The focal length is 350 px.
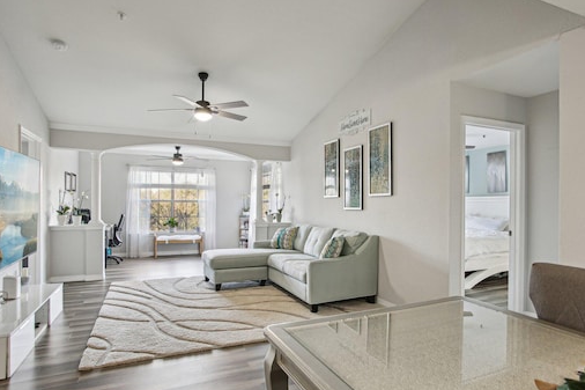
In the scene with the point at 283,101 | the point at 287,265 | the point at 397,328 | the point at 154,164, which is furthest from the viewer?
the point at 154,164

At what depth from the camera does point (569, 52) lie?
7.50ft

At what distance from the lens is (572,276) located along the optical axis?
142 centimetres

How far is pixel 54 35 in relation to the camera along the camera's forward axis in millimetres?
3703

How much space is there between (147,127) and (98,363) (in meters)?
4.30

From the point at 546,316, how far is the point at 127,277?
592 cm

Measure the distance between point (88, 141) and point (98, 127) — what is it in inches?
10.8

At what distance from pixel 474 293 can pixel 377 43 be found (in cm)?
346

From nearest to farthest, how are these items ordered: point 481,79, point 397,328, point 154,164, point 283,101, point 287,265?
point 397,328 < point 481,79 < point 287,265 < point 283,101 < point 154,164

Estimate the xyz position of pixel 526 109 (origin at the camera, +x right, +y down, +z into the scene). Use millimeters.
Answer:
(2437, -886, 3581)

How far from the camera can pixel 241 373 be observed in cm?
252

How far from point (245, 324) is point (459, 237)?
2.21 meters

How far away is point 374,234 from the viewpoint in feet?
14.1

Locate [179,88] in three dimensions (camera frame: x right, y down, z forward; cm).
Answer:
(-150, -142, 487)

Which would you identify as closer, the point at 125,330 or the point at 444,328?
the point at 444,328

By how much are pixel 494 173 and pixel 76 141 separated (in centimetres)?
681

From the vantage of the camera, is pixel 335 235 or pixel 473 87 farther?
pixel 335 235

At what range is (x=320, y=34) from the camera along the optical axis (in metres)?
3.93

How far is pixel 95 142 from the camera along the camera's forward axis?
5.89 m

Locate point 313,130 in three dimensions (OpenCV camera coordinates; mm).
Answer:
(371, -1078, 5946)

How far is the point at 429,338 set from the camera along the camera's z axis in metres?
1.24

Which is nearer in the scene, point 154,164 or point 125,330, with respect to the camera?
point 125,330

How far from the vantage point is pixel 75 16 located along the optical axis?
3.46m
